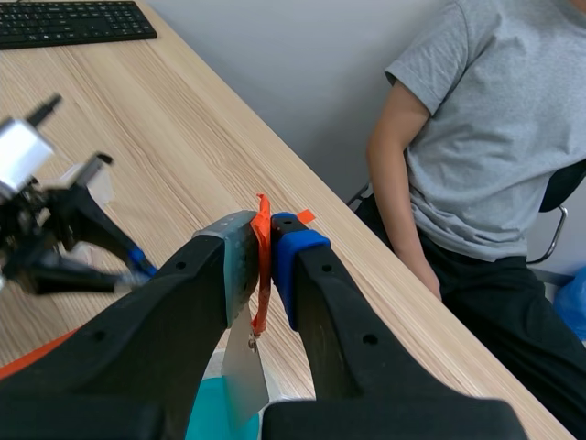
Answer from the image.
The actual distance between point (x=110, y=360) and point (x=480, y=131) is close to 31.2 inches.
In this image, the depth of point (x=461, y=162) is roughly 29.4 inches.
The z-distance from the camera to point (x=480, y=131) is 28.1 inches.
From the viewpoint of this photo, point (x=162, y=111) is 23.0 inches away.
